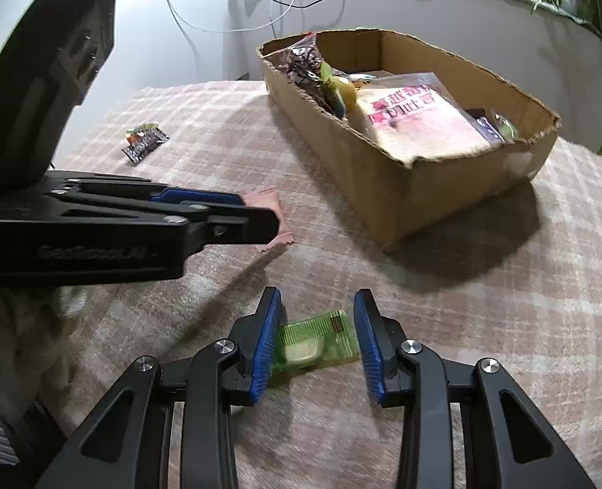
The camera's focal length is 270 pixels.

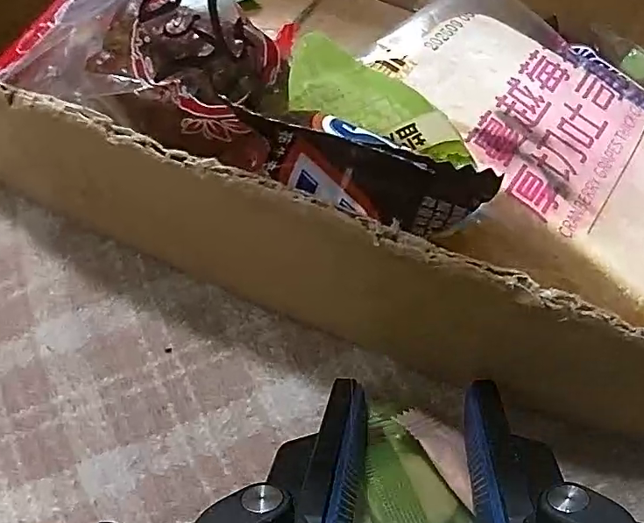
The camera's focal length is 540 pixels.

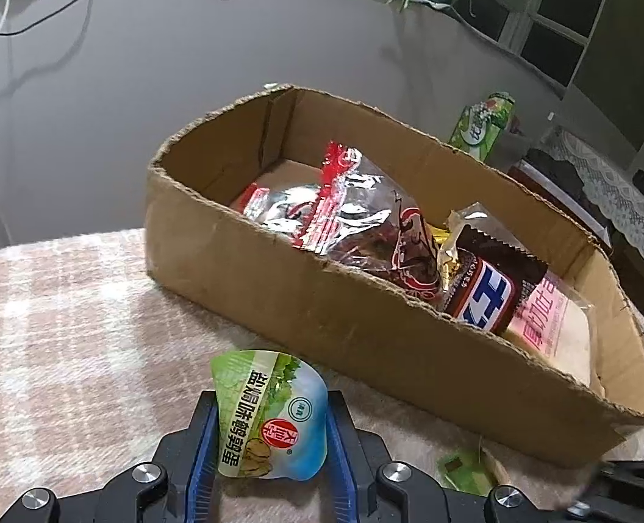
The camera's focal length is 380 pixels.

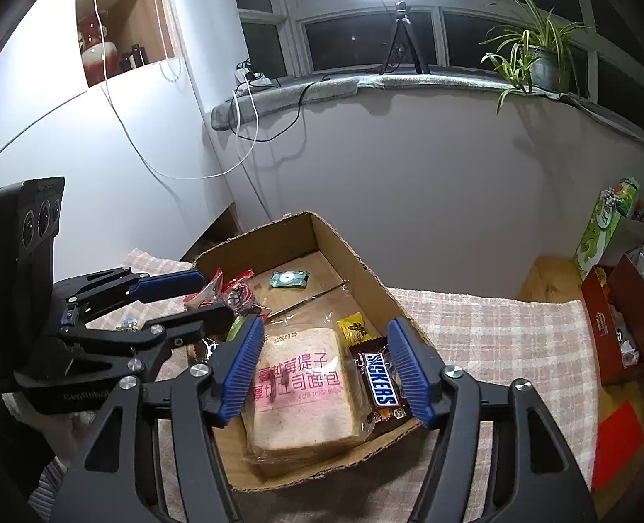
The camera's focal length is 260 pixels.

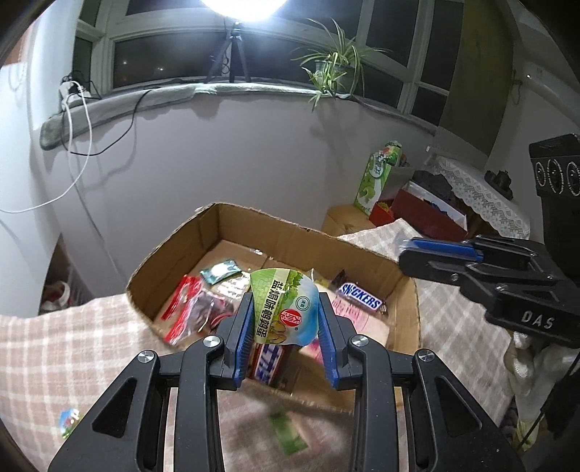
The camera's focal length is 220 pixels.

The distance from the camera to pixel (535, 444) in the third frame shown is 0.143 m.
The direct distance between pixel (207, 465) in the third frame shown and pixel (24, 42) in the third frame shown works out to 0.544 m.
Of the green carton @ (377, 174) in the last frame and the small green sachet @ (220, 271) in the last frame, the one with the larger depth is the green carton.
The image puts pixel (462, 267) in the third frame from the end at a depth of 0.136 m.
